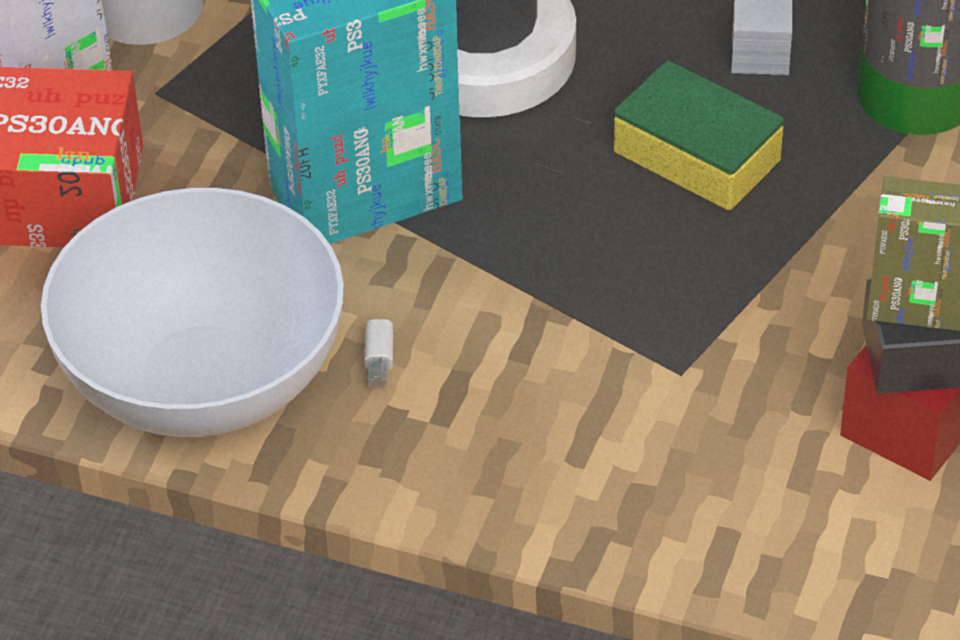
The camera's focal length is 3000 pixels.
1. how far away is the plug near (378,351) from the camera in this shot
174 centimetres.
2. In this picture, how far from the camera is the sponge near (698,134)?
182 centimetres.
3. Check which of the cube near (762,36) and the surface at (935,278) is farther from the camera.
The cube near (762,36).
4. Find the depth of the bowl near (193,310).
177 centimetres.
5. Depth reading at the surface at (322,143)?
175 centimetres.
